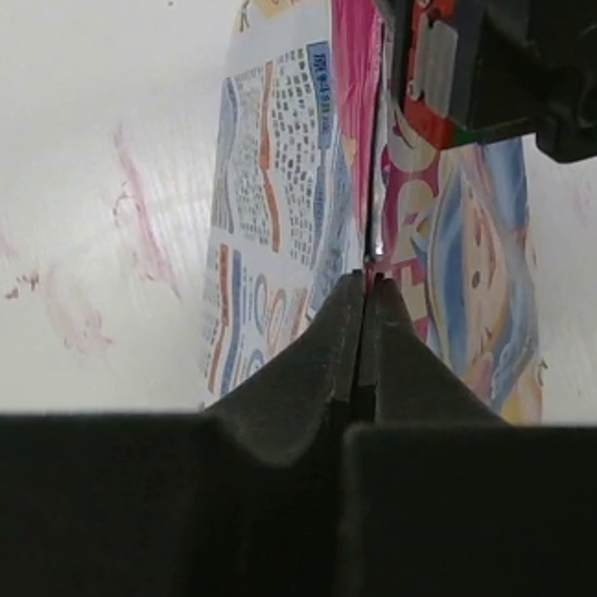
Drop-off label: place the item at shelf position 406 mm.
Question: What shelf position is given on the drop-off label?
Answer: The label gives a shelf position of 406 mm.

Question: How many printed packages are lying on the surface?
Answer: Just one.

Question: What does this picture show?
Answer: A dark gripper is at a colourful printed package with a pink strip down its middle, lying on a white surface with reddish smudges.

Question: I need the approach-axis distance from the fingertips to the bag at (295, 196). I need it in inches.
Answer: 3.0 inches

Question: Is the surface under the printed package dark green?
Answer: No, the surface under the package is white, with some pinkish smudges.

